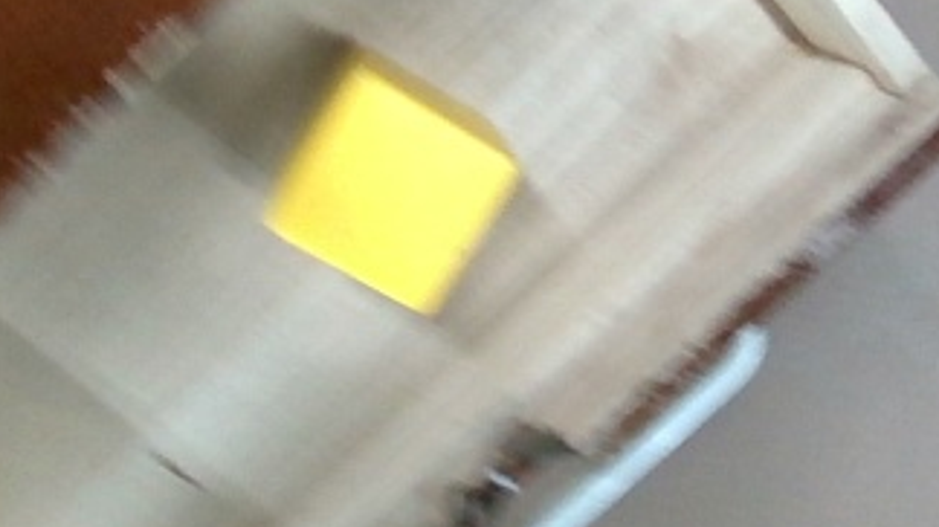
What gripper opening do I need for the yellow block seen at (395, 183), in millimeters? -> 58 mm
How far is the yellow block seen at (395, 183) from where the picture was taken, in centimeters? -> 32.1 cm
